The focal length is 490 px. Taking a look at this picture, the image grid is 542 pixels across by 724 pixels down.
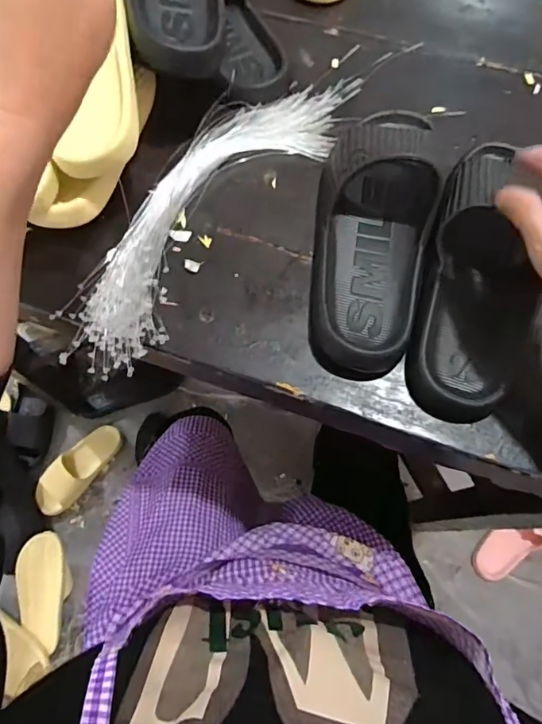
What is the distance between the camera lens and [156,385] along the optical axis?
51.70 inches

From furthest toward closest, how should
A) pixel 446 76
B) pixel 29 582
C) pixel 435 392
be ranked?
pixel 29 582 → pixel 446 76 → pixel 435 392

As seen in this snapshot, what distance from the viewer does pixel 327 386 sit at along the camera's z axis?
1.346 feet

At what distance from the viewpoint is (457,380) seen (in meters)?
0.396

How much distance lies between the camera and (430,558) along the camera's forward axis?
124.3cm

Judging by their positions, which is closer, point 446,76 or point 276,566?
point 276,566

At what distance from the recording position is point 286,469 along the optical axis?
50.10 inches

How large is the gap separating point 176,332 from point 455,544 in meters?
1.093

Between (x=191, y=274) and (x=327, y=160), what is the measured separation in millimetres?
181

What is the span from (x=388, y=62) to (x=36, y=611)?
121.9 cm

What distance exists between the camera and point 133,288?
0.428 meters

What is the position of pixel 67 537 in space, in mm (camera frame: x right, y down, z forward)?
(-500, 430, 1207)

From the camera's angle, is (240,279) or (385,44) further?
(385,44)

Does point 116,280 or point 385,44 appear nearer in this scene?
point 116,280

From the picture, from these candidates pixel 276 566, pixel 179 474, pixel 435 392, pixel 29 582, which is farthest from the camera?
pixel 29 582

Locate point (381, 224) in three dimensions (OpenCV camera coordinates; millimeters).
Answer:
(101, -126, 453)

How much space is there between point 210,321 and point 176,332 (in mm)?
31

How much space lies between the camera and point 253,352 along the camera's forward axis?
42.3 centimetres

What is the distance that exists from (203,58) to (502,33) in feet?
1.249

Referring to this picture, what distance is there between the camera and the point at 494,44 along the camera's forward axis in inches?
22.61

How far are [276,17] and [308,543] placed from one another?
0.616 m

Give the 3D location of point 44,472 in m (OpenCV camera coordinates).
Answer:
(-0.567, 0.278, 1.234)

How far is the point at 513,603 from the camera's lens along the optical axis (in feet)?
4.219
